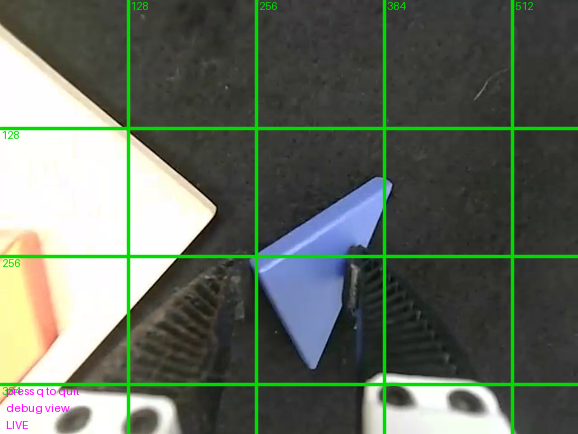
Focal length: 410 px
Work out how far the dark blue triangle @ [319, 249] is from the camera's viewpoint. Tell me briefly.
Depth: 12.3 centimetres.

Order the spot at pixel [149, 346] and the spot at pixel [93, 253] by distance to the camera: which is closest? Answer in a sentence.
The spot at pixel [149, 346] is closer to the camera.

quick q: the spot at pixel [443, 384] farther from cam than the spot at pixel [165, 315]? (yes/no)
no

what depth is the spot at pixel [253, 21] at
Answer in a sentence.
I'd say 10.9 centimetres.

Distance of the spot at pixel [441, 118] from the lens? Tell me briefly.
About 12.3 centimetres from the camera.

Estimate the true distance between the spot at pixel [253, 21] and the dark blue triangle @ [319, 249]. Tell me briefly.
approx 6.6 centimetres

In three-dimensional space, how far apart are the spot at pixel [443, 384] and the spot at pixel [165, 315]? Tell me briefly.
Best guess: 6.4 centimetres.

